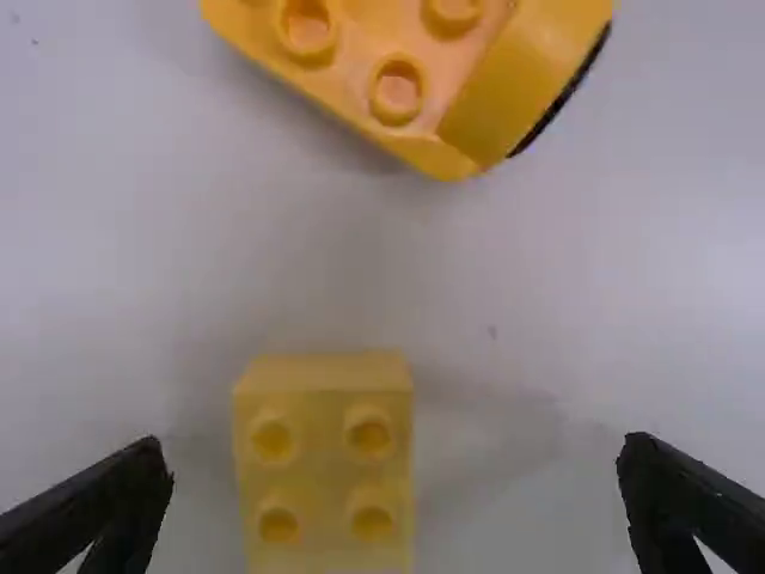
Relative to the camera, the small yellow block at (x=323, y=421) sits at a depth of 8.2 centimeters.
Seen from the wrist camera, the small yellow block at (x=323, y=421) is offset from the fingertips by 1.3 centimeters left.
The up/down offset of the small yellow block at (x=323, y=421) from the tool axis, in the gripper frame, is 1.6 centimeters up.
